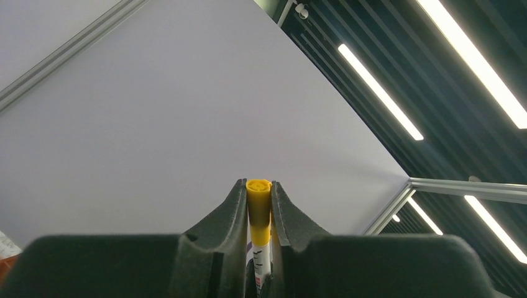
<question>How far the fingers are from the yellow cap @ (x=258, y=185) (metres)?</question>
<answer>Distance is 0.014 m.</answer>
